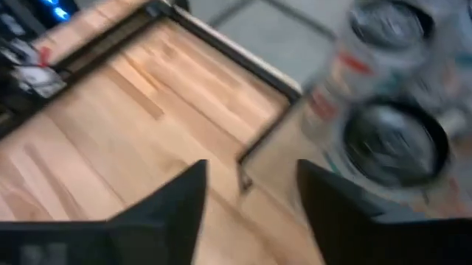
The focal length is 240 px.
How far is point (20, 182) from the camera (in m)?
0.433
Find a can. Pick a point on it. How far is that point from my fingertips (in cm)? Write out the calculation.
Where the fingertips would meet: at (257, 171), depth ≈ 10.9 cm
Can: at (380, 54), depth ≈ 15.0 cm
Forward = object depth − fingertip depth = 15.0 − 10.9 = 4.1 cm
Right of the fingertips ≈ 8.2 cm
Down from the fingertips ≈ -6.7 cm
Straight-line distance = √(forward² + right² + down²) = √(4.1² + 8.2² + (-6.7)²) = 11.4 cm
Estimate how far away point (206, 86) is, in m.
0.504
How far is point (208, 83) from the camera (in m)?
0.508
